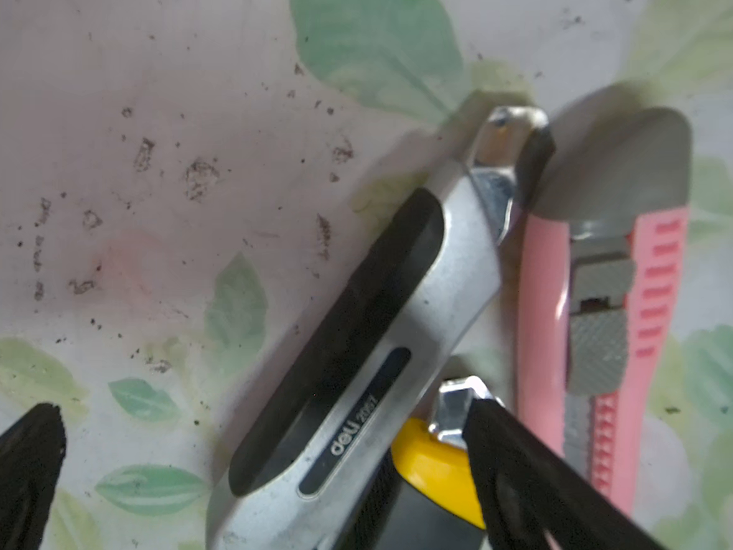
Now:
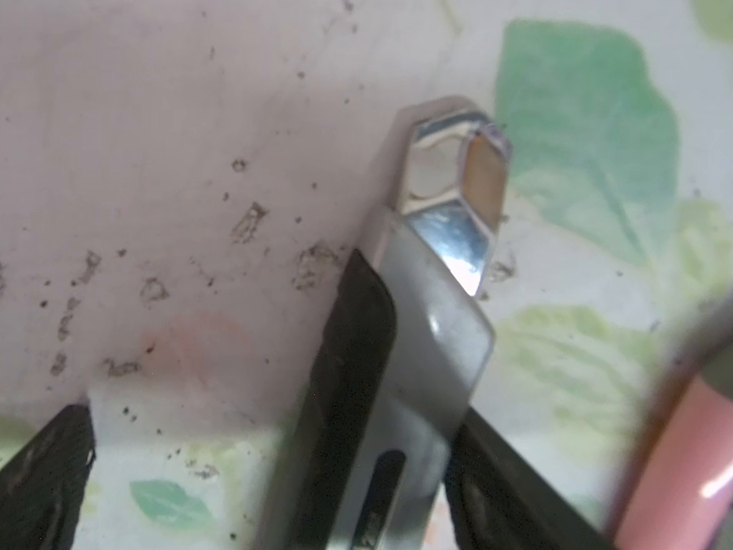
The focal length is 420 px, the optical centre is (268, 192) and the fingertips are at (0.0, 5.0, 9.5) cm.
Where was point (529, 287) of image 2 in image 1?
[367, 163]
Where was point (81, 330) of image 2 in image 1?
[49, 260]
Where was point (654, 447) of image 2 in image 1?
[518, 287]
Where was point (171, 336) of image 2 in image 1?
[111, 254]
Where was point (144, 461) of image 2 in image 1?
[114, 363]
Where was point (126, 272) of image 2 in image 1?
[69, 209]
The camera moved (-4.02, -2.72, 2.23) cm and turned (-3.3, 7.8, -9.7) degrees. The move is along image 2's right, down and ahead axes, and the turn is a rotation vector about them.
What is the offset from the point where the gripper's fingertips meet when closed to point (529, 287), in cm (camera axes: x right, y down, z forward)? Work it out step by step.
Same point in image 1: (367, 163)
Lens distortion: small
Corrected for the turn = (367, 163) rotated by (3.3, -7.8, 9.7) degrees = (314, 152)
Shift in x = 314 - 529 = -215 px
Pixels from centre = 314 - 268 = 46 px
Depth = (focal length · move right - pixels from centre · move ahead) / shift = (420 · (-4.02) - 46 · 2.23) / (-215) = (-1688.4 - 102.58) / (-215) = -1790.98 / (-215) = 8.3 cm
Right of the camera = (x - centre x) · depth / focal length = (529 - 268) · 8.3 / 420 = 5.2 cm
Down from the camera = (y - centre y) · depth / focal length = (287 - 192) · 8.3 / 420 = 1.9 cm
Offset = (right, down, depth) - fingertips = (5.2, 1.9, 8.3) - (0.0, 5.0, 9.5) = (5.2, -3.1, -1.2) cm
Between the fingers? no
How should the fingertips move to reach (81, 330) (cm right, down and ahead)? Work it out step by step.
Same point in image 1: (49, 260)
Lens distortion: small
Corrected for the turn = (49, 260) rotated by (3.3, -7.8, 9.7) degrees = (-35, 194)
Shift in y = 194 - 330 = -136 px
Pixels from centre = 194 - 192 = 2 px
Depth = (focal length · move down - pixels from centre · move ahead) / shift = (420 · (-2.72) - 2 · 2.23) / (-136) = (-1142.4 - 4.46) / (-136) = -1146.86 / (-136) = 8.4 cm
Right of the camera ≈ -3.7 cm
Down from the camera ≈ 2.6 cm
Offset = (right, down, depth) - fingertips = (-3.7, 2.6, 8.4) - (0.0, 5.0, 9.5) = (-3.7, -2.4, -1.1) cm
Between the fingers? no
